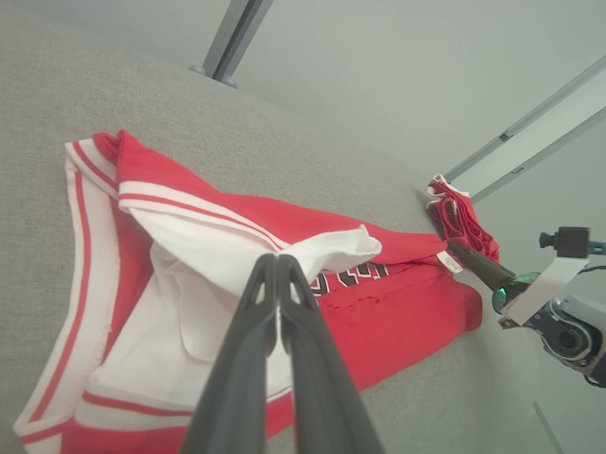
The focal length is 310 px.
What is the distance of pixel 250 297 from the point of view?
0.279 ft

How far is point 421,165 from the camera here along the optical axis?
1.136m

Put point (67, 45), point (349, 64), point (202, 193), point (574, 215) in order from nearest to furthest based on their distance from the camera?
point (202, 193)
point (67, 45)
point (349, 64)
point (574, 215)

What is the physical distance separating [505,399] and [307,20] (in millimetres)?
717

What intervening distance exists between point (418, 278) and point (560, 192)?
0.951 meters

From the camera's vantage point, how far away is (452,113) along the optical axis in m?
0.963

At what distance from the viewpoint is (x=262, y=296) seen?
0.090m

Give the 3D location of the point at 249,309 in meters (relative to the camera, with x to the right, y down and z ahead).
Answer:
(-0.014, 0.022, 0.081)

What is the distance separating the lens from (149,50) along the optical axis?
0.561 meters

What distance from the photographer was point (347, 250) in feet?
0.546

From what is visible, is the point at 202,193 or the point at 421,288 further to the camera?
the point at 421,288

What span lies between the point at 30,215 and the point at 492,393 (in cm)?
49.0

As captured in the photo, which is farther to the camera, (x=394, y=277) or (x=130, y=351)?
(x=394, y=277)

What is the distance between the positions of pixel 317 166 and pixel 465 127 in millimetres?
862

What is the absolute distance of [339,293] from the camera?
0.261 m

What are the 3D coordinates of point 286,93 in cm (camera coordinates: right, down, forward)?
(-4.1, -31.5, 74.1)

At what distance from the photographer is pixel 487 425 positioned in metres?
0.340

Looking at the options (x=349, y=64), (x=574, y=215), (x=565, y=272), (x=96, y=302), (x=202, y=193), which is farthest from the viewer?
(x=574, y=215)

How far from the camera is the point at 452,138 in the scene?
41.84 inches

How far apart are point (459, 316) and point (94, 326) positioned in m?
0.376

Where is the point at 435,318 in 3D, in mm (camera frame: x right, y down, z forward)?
(142, 99, 336)

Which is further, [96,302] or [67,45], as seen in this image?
[67,45]

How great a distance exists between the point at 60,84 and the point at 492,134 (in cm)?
123.5
